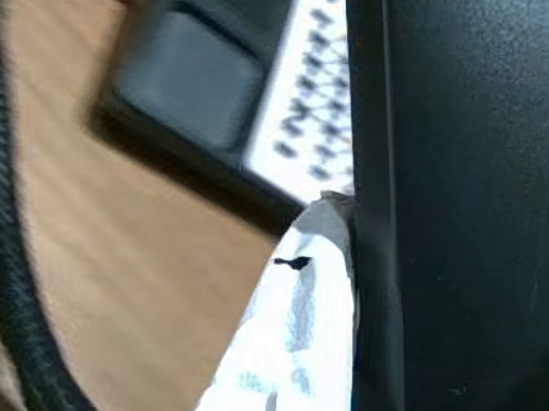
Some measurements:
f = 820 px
Q1. Work out how far the point at (123, 126) is from the camera's viewpoint. (in mm)
A1. 394 mm

Q2. I want to know how far the point at (207, 342) is from the camera. (in mm)
A2. 378 mm

Q3. I'd like to know how much farther the point at (83, 136) is than the point at (407, 197) from where the camera is. (in mm)
A3. 265 mm

Q4. Looking at this photo, is the point at (449, 52) or the point at (331, 37) farther from where the picture was taken?
A4. the point at (331, 37)

